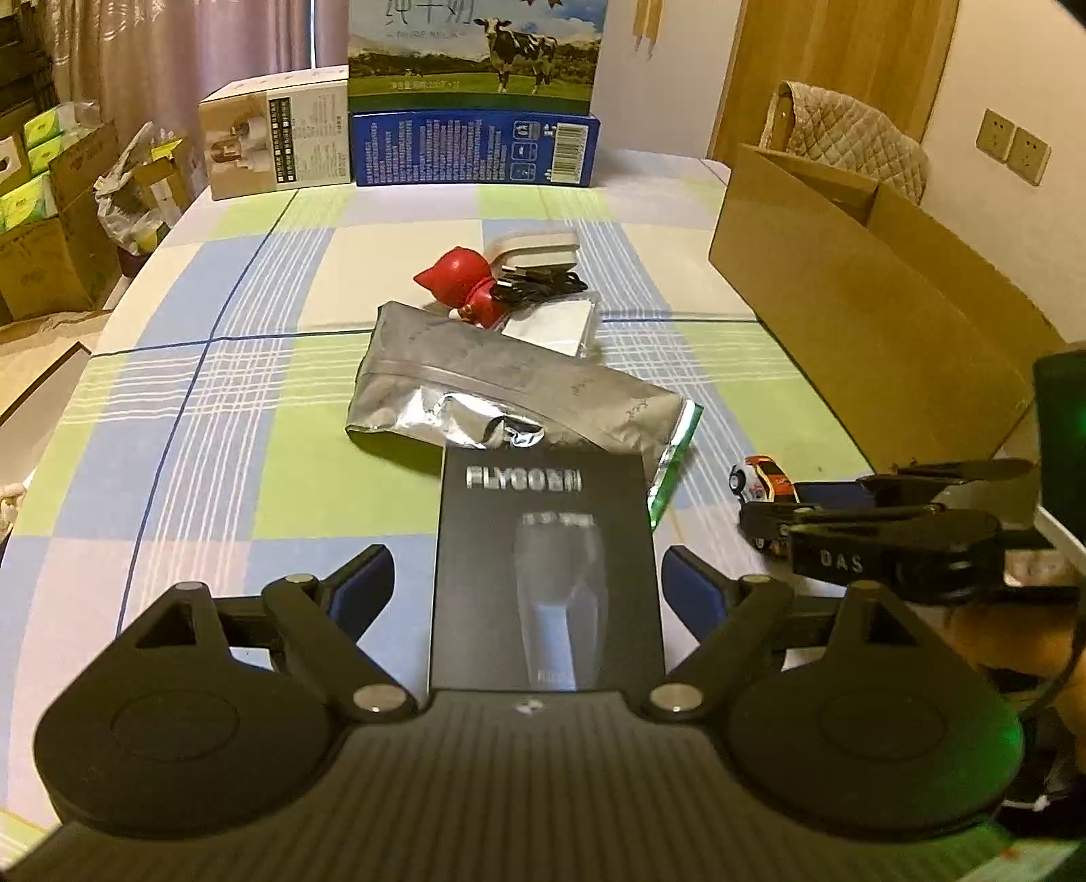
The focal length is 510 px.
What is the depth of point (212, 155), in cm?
42.8
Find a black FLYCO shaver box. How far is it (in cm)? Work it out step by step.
Pixel: (544, 583)
Endpoints: (437, 566), (655, 576)
Size in the image = sqrt((655 - 437)^2 + (576 - 566)^2) = 218 px
True size: about 5.9 cm
Depth = focal length * true size / size in the image = 510 * 5.9 / 218 = 13.8 cm
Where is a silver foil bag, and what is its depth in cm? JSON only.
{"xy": [439, 380], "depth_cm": 24.2}
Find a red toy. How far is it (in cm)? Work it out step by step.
Pixel: (461, 280)
Endpoints: (449, 307), (488, 263)
Size in the image = sqrt((488 - 449)^2 + (307 - 263)^2) = 59 px
True size: about 4.0 cm
Depth = focal length * true size / size in the image = 510 * 4.0 / 59 = 34.6 cm
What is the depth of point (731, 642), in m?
0.072
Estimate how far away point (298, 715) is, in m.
0.052
